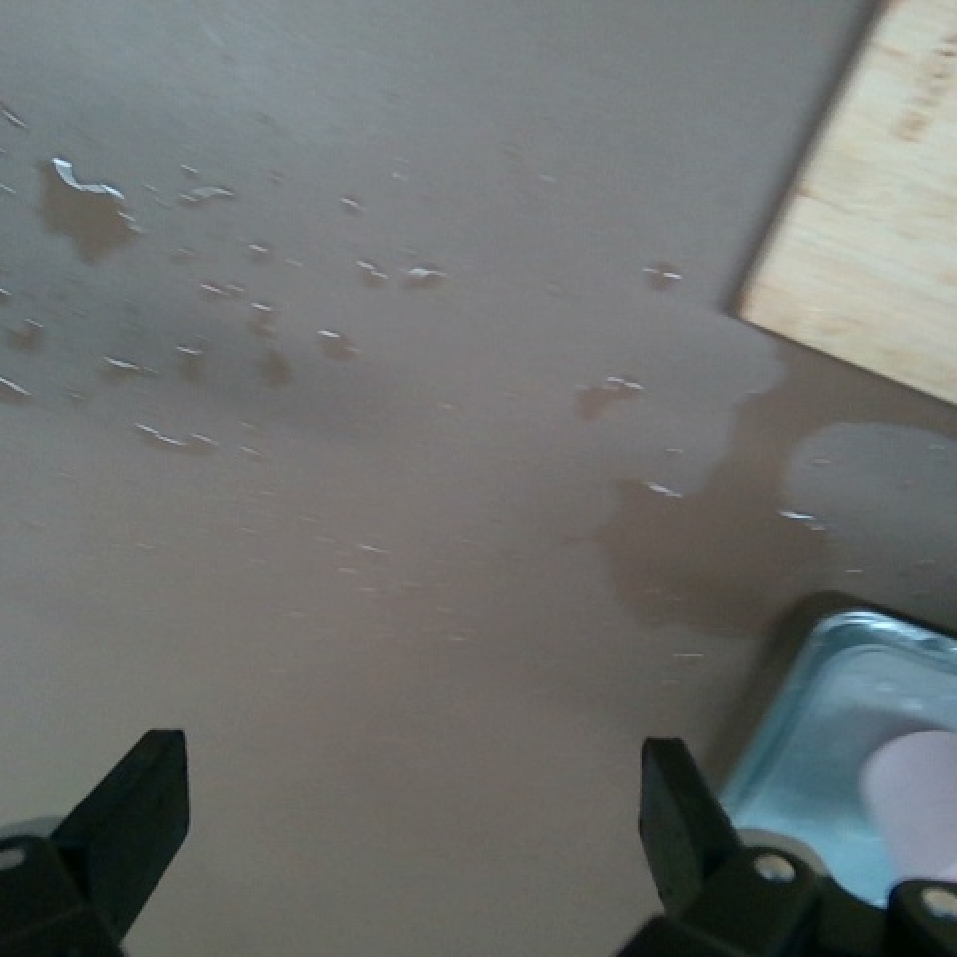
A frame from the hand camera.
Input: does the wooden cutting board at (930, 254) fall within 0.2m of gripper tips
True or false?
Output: false
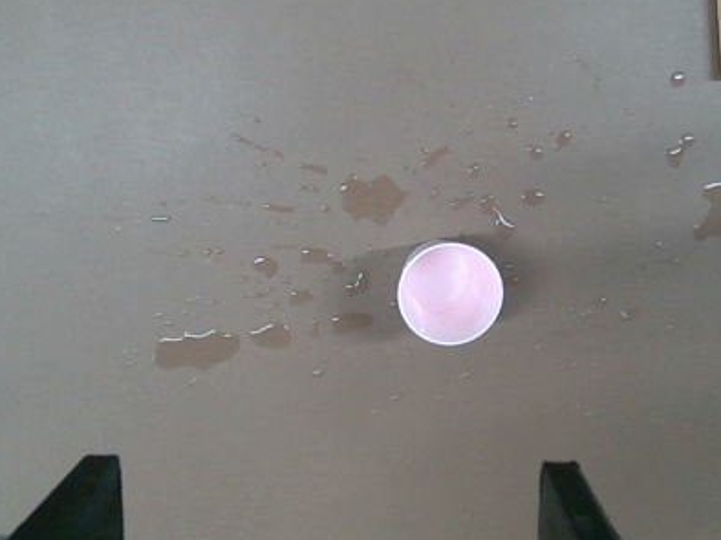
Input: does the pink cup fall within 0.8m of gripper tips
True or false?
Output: true
